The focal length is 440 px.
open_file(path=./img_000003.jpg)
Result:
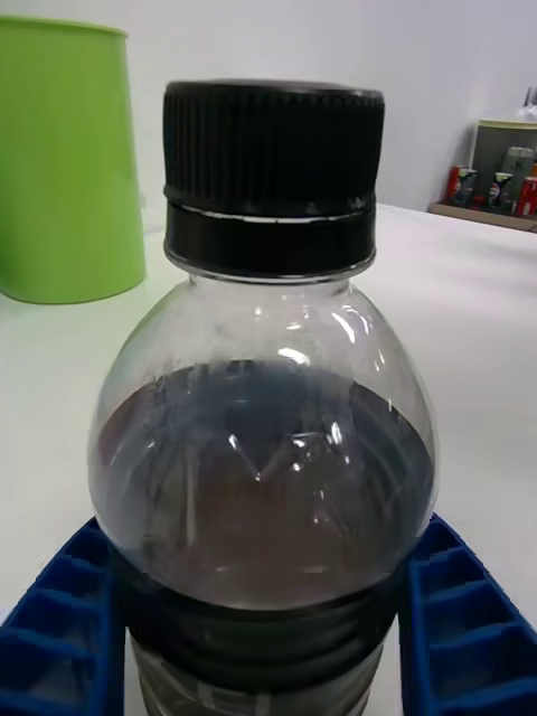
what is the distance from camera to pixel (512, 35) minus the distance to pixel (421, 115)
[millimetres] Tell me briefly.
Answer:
Depth difference is 217 mm.
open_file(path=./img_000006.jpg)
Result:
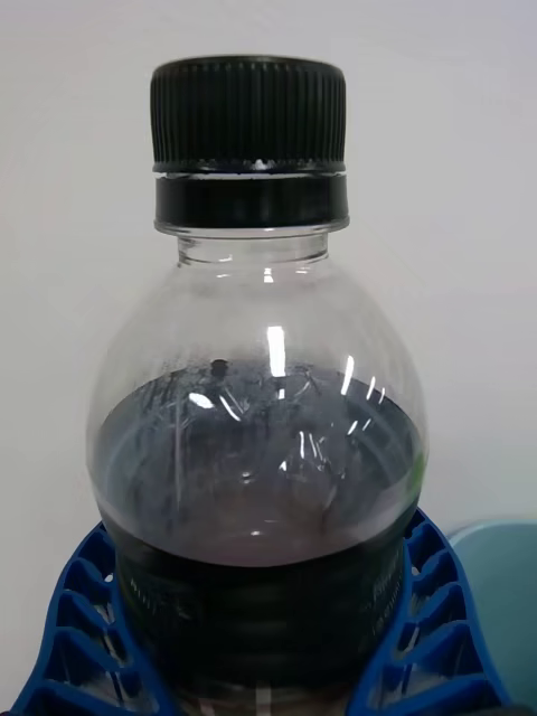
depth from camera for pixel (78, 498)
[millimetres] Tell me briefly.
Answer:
About 250 mm.
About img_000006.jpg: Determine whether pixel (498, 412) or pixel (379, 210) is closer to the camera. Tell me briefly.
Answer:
Pretty sure it's pixel (379, 210).
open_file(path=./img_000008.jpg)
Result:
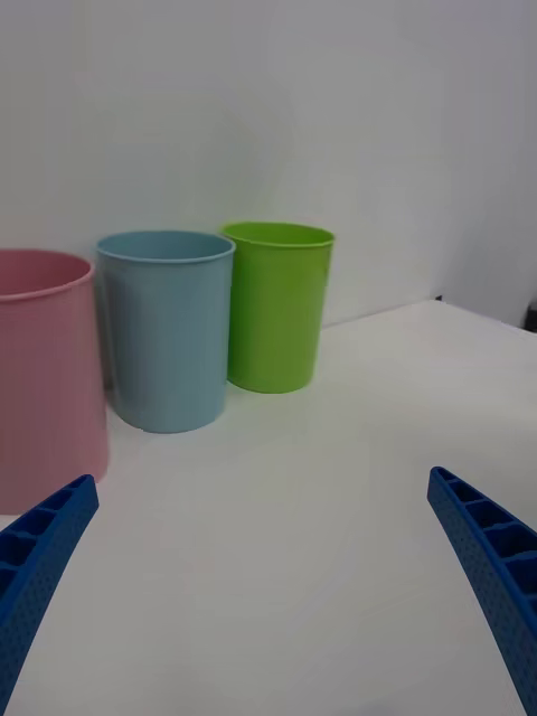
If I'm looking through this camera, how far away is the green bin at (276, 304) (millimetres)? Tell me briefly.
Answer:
Estimated at 593 mm.
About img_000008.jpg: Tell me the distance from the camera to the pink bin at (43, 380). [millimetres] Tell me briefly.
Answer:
That's 378 mm.
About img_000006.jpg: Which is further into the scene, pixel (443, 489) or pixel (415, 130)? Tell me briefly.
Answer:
I think pixel (443, 489).
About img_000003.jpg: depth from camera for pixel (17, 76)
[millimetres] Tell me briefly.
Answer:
I'd estimate 322 mm.
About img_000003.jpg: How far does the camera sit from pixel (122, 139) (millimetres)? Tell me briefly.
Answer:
Close to 394 mm.
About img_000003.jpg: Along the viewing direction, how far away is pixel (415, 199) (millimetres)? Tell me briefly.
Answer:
Estimated at 1295 mm.
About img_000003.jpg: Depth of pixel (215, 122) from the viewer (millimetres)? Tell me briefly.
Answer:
The depth is 70 mm.
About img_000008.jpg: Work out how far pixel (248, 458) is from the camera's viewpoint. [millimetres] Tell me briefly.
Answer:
Its depth is about 523 mm.
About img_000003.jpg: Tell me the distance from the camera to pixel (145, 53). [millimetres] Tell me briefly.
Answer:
It's 528 mm away.
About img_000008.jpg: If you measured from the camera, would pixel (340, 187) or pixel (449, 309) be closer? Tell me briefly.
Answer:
The nearer one is pixel (340, 187).
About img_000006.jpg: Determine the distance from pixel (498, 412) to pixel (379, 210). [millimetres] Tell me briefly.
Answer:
About 160 mm.
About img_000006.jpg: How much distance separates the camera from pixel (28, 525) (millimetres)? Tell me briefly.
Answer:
It's 253 mm away.
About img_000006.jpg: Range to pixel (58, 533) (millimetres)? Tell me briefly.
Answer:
Close to 254 mm.
